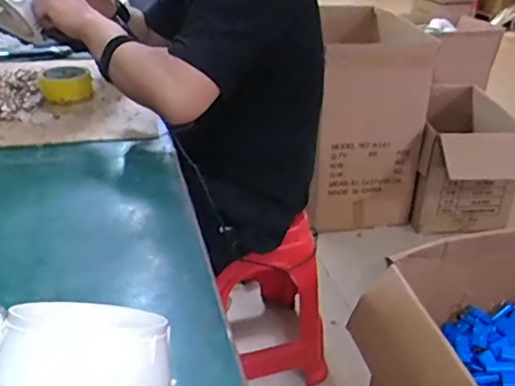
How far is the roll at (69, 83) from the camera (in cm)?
102.8
